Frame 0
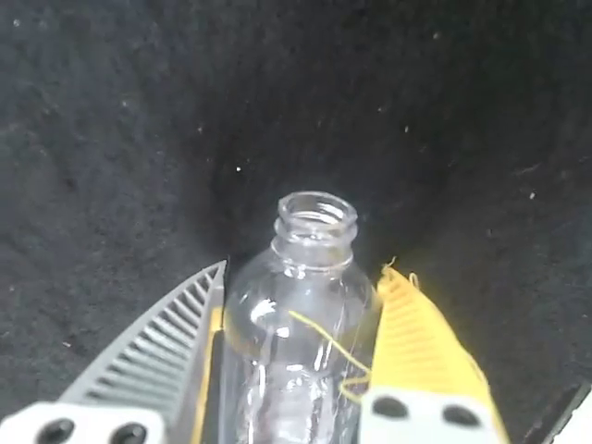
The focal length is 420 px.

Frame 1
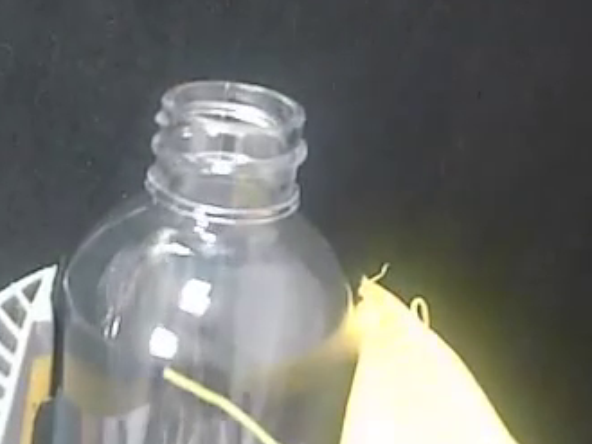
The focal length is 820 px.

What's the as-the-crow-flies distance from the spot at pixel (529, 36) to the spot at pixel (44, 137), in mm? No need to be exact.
About 120 mm, straight-line.
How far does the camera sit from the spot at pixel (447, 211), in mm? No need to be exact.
About 202 mm.
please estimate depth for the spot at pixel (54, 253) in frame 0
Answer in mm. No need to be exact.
Roughly 130 mm.
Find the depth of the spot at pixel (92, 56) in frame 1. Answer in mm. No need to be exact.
194 mm or so.
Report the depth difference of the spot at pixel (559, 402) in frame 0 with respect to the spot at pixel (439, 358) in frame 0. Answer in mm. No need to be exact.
67 mm.
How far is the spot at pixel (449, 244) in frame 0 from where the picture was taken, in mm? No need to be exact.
It's roughly 131 mm from the lens.
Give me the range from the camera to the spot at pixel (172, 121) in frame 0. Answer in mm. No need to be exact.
I'd say 114 mm.
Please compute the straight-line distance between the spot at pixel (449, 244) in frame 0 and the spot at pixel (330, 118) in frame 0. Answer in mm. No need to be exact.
Around 55 mm, point to point.
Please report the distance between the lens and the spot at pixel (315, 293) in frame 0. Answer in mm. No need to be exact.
I'd estimate 111 mm.
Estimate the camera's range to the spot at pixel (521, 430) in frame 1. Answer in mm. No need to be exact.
Roughly 202 mm.
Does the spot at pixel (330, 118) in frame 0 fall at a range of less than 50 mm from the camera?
No
